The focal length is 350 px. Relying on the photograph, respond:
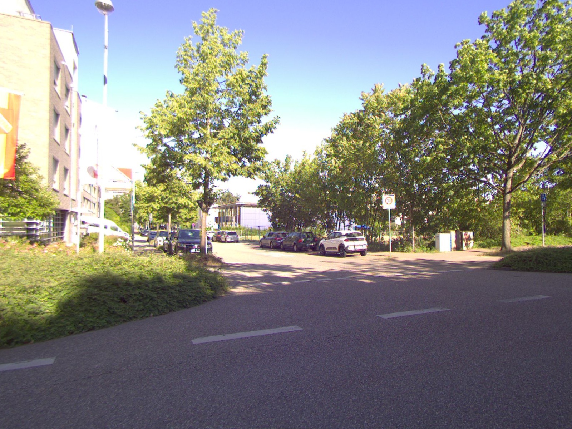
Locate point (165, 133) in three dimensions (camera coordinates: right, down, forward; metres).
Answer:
(-4.68, -3.01, 13.78)

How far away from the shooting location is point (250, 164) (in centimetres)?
1489

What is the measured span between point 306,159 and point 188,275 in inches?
891

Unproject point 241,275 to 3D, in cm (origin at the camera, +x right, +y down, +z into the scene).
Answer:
(-141, 185, 1115)

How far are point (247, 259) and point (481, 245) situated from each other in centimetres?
1354

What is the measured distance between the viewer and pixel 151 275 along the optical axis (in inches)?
277

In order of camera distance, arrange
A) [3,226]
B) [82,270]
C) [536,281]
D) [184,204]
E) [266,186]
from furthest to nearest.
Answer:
[266,186] → [184,204] → [3,226] → [536,281] → [82,270]

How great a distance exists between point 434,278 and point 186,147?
11409 mm

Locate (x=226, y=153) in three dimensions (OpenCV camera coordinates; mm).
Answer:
(-2452, -2429, 14564)

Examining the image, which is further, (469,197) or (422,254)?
(469,197)

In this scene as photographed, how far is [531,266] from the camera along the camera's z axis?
507 inches

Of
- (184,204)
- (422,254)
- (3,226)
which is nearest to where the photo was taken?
(422,254)

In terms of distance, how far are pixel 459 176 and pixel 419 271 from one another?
49.0ft

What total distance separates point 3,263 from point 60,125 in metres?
21.5

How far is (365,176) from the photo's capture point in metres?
24.6

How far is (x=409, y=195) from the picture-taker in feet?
66.2

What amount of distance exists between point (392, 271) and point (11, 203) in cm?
1460

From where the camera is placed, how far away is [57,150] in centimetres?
2278

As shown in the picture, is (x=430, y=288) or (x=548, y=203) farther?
(x=548, y=203)

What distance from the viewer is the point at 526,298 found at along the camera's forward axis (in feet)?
23.5

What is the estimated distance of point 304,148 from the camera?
30455 millimetres

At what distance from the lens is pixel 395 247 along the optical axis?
2141 cm

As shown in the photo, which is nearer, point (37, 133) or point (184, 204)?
point (37, 133)
